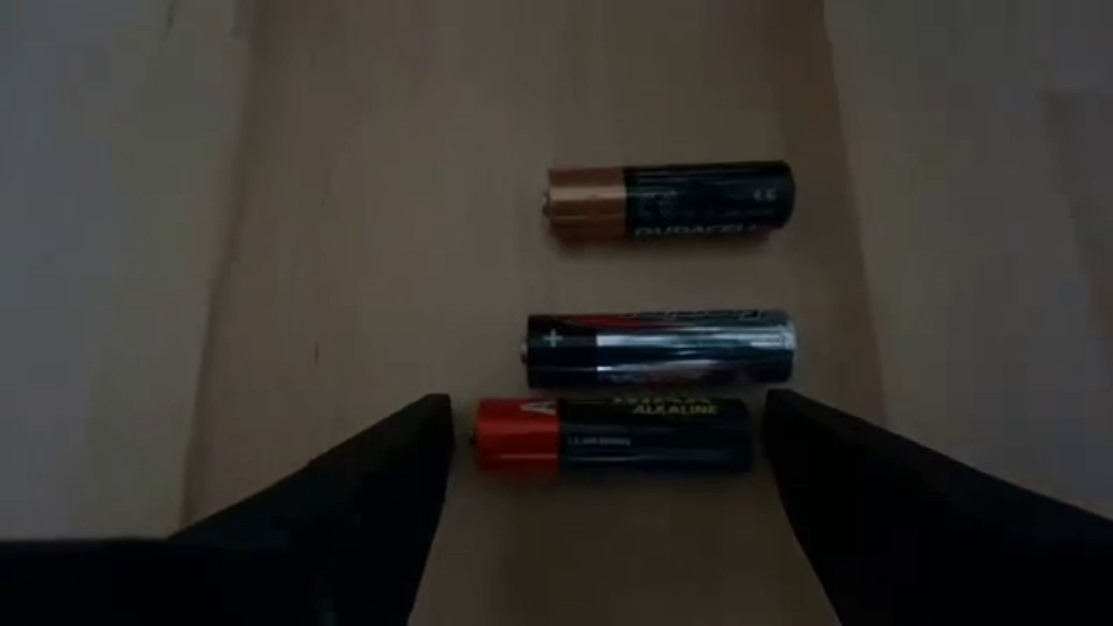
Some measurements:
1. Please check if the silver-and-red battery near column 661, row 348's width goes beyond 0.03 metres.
No.
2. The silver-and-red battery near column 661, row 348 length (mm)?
~49 millimetres.
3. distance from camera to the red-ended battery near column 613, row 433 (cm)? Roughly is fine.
~10 centimetres.
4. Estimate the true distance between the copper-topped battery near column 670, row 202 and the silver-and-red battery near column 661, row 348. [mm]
~29 millimetres.
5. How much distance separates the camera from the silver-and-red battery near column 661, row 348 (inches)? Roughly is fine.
~4 inches.
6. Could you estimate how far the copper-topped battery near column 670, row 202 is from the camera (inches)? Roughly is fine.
~4 inches.
